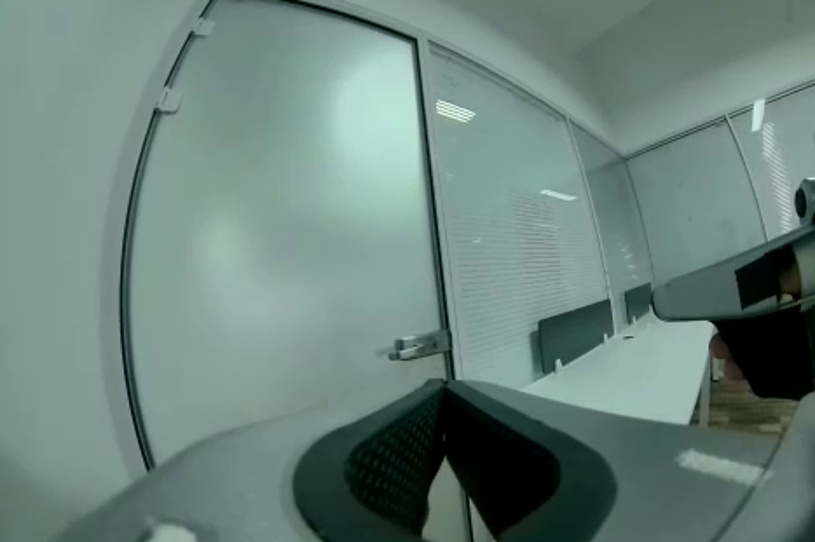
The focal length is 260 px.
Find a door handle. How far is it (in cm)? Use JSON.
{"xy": [417, 345], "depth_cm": 74.7}
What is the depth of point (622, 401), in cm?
62.3
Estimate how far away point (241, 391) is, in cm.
48.5
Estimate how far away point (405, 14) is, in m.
1.04
